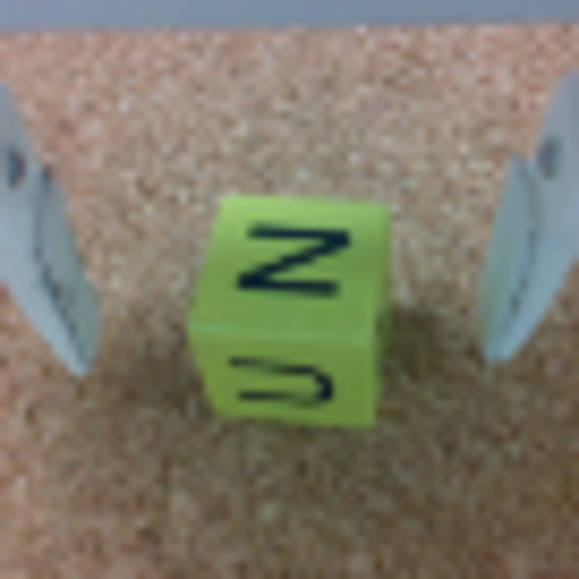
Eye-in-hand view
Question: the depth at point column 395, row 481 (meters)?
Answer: The depth is 0.18 meters.

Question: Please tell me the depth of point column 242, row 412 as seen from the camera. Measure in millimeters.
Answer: Roughly 189 millimeters.

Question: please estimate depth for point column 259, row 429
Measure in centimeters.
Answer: 19 centimeters or so.

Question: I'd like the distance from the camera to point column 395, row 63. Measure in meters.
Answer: Roughly 0.25 meters.

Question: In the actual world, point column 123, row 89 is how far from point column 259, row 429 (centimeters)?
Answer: I'd say 12 centimeters.

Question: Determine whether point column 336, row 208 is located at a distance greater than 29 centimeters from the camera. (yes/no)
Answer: No

